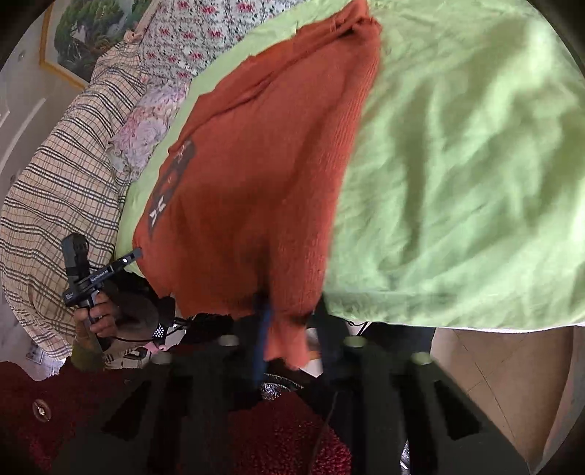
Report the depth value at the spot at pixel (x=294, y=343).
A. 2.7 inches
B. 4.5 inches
B. 4.5 inches
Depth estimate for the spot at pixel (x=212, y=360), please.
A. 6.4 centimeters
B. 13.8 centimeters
A. 6.4 centimeters
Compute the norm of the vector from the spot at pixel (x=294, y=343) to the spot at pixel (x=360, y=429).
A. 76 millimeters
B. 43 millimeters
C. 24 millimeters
A. 76 millimeters
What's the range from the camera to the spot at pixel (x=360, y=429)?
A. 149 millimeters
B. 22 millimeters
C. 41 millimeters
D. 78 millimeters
C. 41 millimeters
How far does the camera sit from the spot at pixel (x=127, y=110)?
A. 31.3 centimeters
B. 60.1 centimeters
B. 60.1 centimeters
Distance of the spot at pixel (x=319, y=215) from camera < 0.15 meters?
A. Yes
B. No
A. Yes
